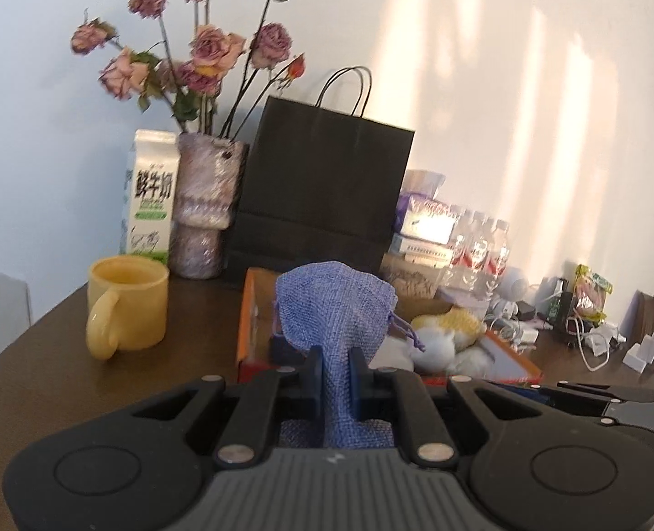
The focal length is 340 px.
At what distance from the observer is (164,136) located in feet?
1.527

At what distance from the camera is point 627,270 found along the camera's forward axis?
0.833 meters

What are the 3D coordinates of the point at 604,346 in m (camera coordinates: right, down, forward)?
(0.704, 0.205, 0.633)

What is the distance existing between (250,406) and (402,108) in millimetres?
673

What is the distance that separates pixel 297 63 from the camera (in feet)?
1.261

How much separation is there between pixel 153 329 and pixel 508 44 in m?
0.900

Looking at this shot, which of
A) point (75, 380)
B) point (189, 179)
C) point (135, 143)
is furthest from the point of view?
point (189, 179)

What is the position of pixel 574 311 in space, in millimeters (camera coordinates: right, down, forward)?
(679, 124, 753)

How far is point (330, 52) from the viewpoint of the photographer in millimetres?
575

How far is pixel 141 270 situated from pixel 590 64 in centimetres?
116.9

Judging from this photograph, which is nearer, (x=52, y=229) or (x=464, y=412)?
(x=464, y=412)

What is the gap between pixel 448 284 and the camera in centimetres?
68.5

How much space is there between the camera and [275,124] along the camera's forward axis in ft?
1.681

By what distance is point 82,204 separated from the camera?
59.1cm

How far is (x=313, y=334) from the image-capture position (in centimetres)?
15.4

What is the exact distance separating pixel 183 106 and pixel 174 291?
0.294m

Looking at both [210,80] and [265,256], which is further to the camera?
[265,256]

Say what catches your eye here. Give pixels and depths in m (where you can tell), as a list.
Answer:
- milk carton (150, 194): 0.456 m
- yellow mug (126, 308): 0.299 m
- black paper bag (321, 194): 0.547 m
- brown table (43, 399)
- blue-purple woven drawstring pouch (335, 304): 0.165 m
